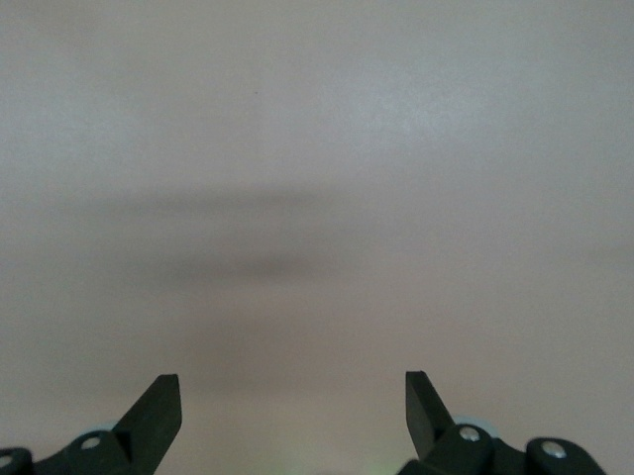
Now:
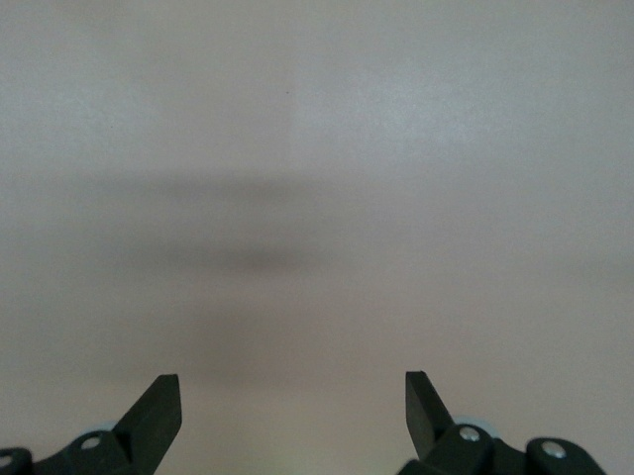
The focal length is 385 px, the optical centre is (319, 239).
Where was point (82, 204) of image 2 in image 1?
[71, 211]
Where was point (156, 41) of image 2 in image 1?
[130, 52]
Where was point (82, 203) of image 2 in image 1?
[71, 210]
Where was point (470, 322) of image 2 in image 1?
[449, 304]
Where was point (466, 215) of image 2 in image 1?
[436, 199]
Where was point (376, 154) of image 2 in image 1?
[346, 146]
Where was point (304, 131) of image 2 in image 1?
[276, 128]
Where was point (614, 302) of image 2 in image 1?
[588, 276]
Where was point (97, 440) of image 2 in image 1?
on the gripper
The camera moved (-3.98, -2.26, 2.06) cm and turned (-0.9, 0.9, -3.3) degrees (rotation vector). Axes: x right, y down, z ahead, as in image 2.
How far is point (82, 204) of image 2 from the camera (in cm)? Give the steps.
Match in image 1: (71, 211)
Lens distortion: small
Corrected for the turn = (71, 211) rotated by (0.9, -0.9, 3.3) degrees = (64, 190)
Disparity in x = 64 - 82 = -18 px
Pixels from centre = 64 - 319 = -255 px
Depth = (focal length * move right - pixels from centre * move ahead) / disparity = (385 * (-3.98) - (-255) * 2.06) / (-18) = (-1532.3 - (-525.3)) / (-18) = -1007 / (-18) = 55.9 cm
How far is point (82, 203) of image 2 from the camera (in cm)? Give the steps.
Match in image 1: (71, 210)
Lens distortion: small
Corrected for the turn = (71, 210) rotated by (0.9, -0.9, 3.3) degrees = (64, 189)
Disparity in x = 64 - 82 = -18 px
Pixels from centre = 64 - 319 = -255 px
Depth = (focal length * move right - pixels from centre * move ahead) / disparity = (385 * (-3.98) - (-255) * 2.06) / (-18) = (-1532.3 - (-525.3)) / (-18) = -1007 / (-18) = 55.9 cm
